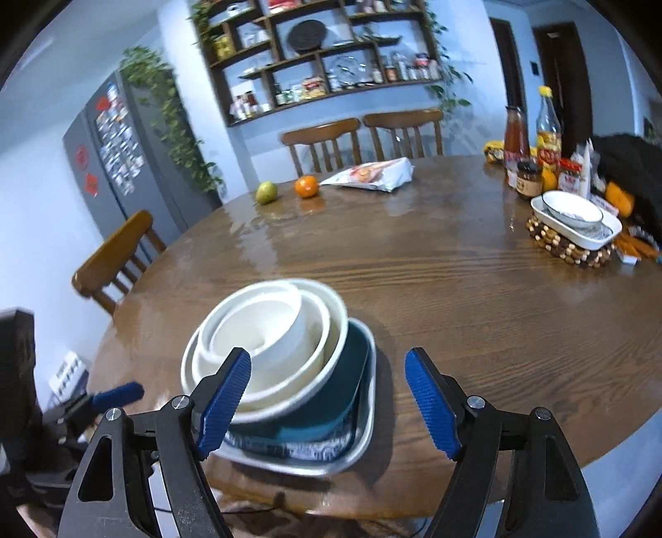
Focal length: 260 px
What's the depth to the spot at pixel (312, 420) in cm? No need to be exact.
Depth: 16 centimeters.
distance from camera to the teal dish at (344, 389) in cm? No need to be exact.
The teal dish at (344, 389) sits about 17 centimeters away.
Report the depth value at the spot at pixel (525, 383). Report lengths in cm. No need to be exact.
It's roughly 16 centimeters from the lens.
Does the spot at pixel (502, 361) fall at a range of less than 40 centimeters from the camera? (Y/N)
Y.
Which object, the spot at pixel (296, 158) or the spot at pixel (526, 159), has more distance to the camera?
The spot at pixel (296, 158) lies farther out.
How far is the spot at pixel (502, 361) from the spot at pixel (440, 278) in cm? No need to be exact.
Just about 13 centimeters.
